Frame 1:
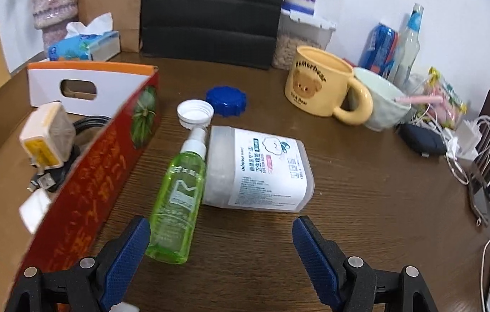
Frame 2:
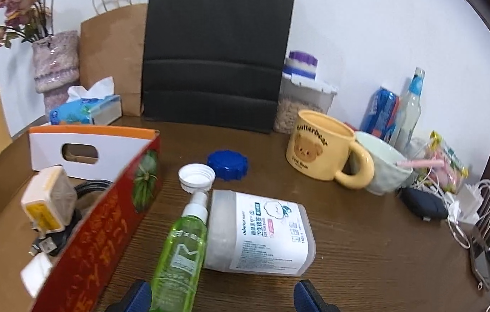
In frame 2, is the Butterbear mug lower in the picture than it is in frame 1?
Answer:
Yes
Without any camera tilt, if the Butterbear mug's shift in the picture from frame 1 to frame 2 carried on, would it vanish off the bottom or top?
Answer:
Bottom
